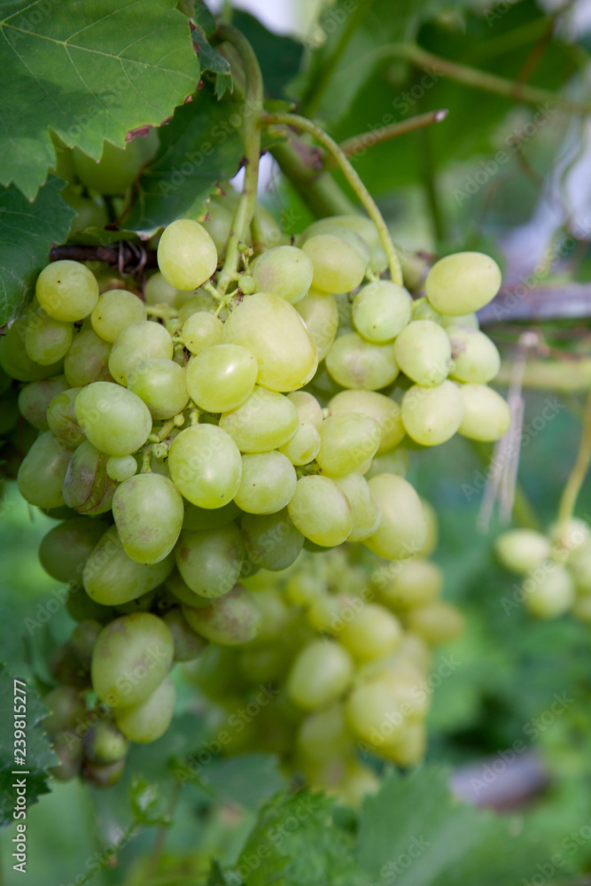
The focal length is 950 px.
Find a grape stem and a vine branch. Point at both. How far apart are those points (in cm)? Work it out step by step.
Grape stem: pixel (249, 152), depth ≈ 24.2 cm
Vine branch: pixel (351, 181), depth ≈ 25.2 cm
Offset across the image ≈ 2.7 cm
Depth offset = 25.2 - 24.2 = 1.0 cm
Total distance = sqrt(offset across the image^2 + depth offset^2) = sqrt(2.7^2 + 1.0^2) = 2.9 cm
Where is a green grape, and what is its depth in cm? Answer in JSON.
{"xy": [274, 340], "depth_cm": 22.1}
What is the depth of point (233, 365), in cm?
21.5
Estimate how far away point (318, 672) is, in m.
0.346
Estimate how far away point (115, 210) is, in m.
0.276
